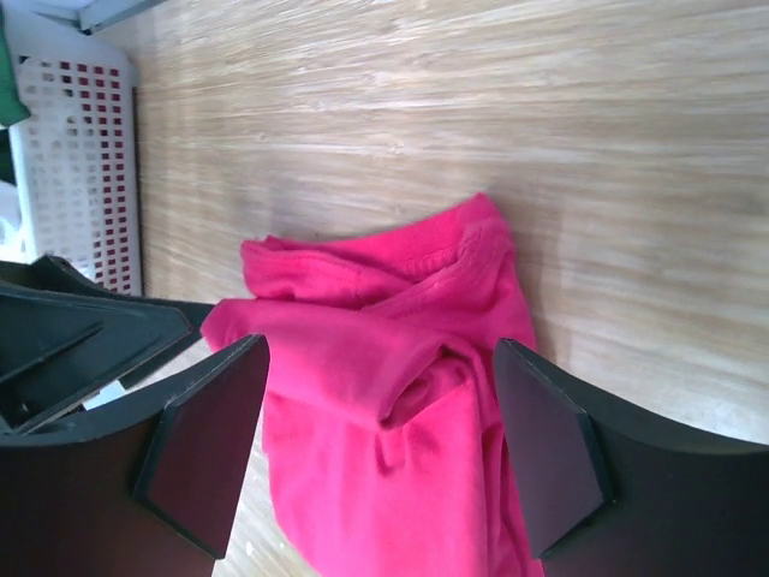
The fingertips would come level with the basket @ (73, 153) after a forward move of 26.3 centimeters.
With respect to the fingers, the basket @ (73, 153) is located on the left.
